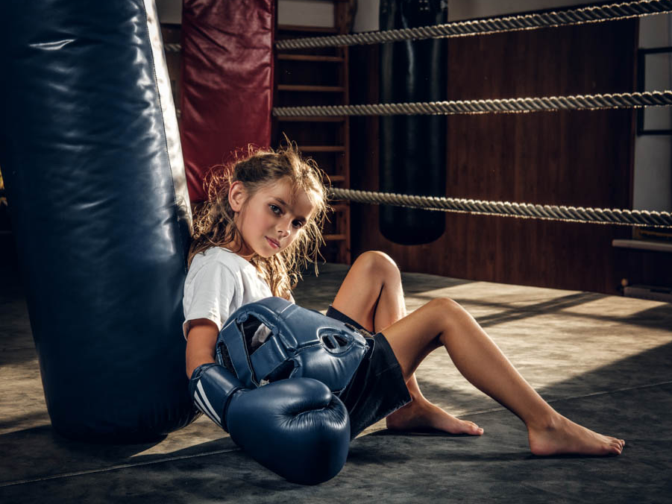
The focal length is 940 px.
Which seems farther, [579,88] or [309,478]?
[579,88]

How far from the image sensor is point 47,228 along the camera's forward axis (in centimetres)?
158

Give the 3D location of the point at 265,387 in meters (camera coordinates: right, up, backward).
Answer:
(-0.10, -0.19, -1.32)

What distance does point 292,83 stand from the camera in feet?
18.3

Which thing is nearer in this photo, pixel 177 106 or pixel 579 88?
pixel 579 88

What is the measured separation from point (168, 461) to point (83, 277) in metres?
0.34

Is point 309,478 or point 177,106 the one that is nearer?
point 309,478

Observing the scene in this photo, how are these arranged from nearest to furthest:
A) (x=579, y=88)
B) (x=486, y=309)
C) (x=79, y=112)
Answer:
(x=79, y=112)
(x=486, y=309)
(x=579, y=88)

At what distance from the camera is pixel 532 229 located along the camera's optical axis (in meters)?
4.71

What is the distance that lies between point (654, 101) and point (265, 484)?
1.40 metres

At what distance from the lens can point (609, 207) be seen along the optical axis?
4284 millimetres

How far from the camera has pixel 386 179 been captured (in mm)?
3452

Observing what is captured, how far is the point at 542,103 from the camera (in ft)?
8.02

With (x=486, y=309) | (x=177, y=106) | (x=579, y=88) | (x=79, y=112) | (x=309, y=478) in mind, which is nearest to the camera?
(x=309, y=478)

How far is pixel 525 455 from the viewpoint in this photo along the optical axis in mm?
1548

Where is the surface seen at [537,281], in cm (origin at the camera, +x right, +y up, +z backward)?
(101, -15, -470)

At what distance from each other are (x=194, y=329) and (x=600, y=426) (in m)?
0.76

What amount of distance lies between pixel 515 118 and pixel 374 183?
108 cm

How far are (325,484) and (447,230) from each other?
3799mm

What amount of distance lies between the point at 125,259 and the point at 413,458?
58 cm

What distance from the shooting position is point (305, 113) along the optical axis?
330 cm

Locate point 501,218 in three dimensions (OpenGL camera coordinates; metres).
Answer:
(0.86, 0.17, -4.86)

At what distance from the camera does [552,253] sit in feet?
15.2
